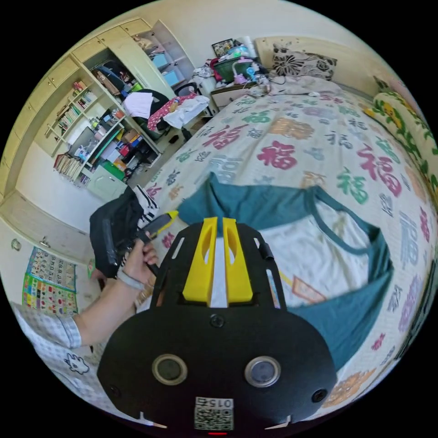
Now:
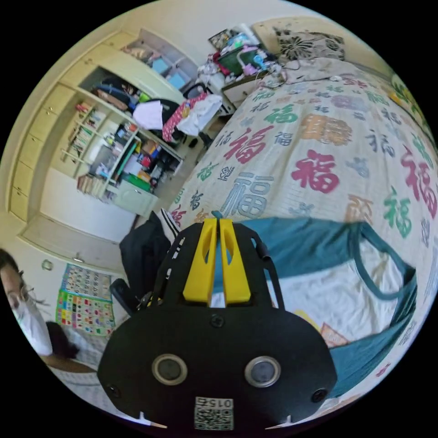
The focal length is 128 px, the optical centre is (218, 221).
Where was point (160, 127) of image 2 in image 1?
[147, 116]
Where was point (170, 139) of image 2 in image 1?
[154, 129]
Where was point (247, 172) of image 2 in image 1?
[221, 155]
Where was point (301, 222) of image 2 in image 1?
[263, 189]
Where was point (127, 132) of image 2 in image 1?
[113, 119]
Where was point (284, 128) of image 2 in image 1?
[256, 126]
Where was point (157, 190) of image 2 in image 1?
[130, 180]
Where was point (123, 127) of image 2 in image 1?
[110, 112]
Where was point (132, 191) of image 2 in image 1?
[106, 178]
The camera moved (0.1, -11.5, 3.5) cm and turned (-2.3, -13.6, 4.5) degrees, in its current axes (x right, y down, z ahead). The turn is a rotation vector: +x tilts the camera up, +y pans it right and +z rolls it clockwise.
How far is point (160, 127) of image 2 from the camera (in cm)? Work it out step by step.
Match in image 1: (147, 116)
Lens distortion: too large to triangulate
Estimated depth ~ 100.6 cm
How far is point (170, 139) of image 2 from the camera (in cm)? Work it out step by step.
Match in image 1: (154, 129)
Lens distortion: too large to triangulate
Estimated depth ~ 99.1 cm
